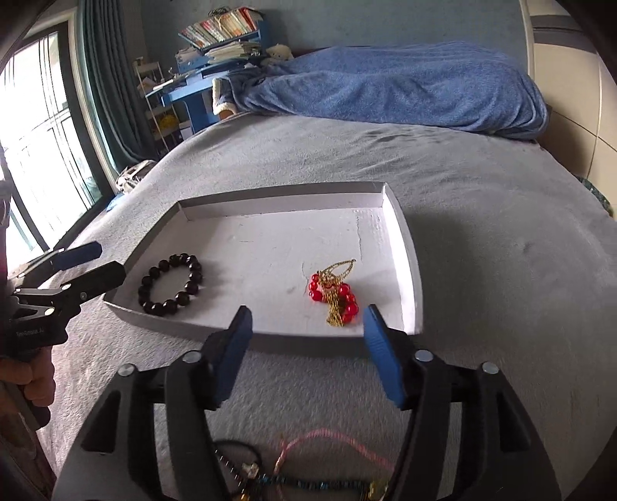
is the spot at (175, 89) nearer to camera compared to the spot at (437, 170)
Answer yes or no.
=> no
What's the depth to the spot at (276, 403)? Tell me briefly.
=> That's 5.4 in.
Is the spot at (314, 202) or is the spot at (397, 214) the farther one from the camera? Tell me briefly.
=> The spot at (314, 202) is the farther one.
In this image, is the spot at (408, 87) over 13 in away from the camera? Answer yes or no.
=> yes
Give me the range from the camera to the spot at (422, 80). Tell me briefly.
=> 24.8 in from the camera.
